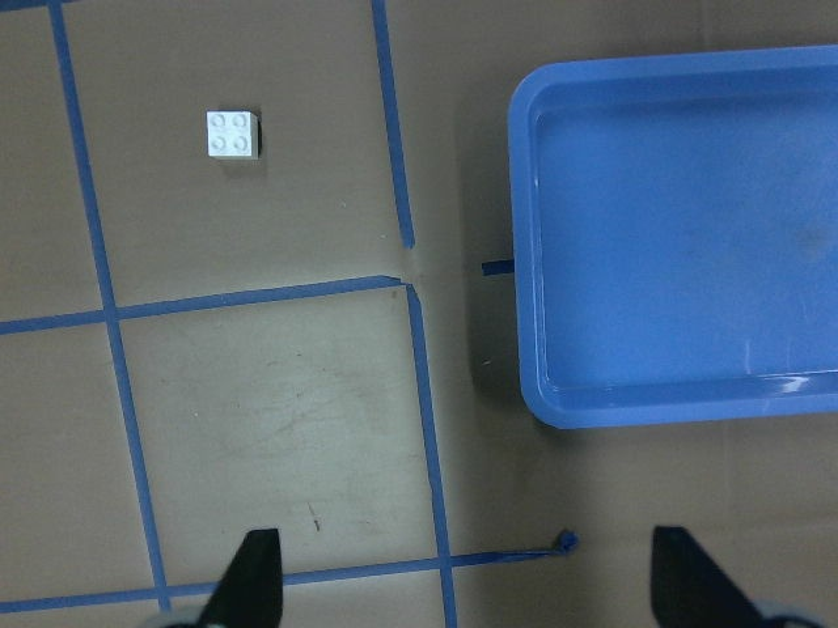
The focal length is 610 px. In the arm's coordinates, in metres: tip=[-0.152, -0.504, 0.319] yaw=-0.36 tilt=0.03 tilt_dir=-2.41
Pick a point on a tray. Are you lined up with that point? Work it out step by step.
Tray: pixel (680, 249)
Spot straight below the gripper: (443, 336)
Error right in the picture ~ 0.185 m
Error up in the picture ~ 0.068 m
Picture right, in the arm's axes = (cos(yaw), sin(yaw)) = (cos(-0.36), sin(-0.36)) = (0.936, -0.352)
Picture up, in the arm's axes = (-sin(yaw), cos(yaw)) = (0.352, 0.936)
Move = error right * picture right + error up * picture up = 0.185 * (0.936, -0.352) + 0.068 * (0.352, 0.936) = (0.197, -0.001) m
New position = tip + move = (-0.152, -0.504) + (0.197, -0.001) = (0.045, -0.505) m
Length of the move = sqrt(0.197**2 + (-0.001)**2) = 0.197 m
Lined up (within 0.02 m)? 0.197 >= 0.02, so no
